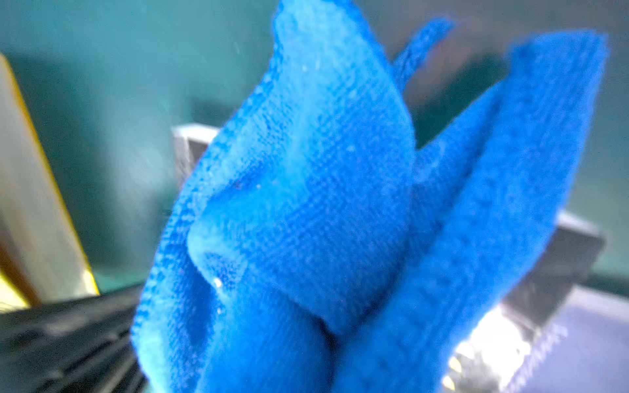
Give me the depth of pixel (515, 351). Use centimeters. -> 8.8
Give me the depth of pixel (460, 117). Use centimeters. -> 6.5
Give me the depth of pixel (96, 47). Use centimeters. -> 8.9
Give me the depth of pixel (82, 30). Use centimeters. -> 8.7
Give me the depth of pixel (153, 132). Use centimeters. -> 9.7
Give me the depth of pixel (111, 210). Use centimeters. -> 11.7
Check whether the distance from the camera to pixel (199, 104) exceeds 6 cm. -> yes
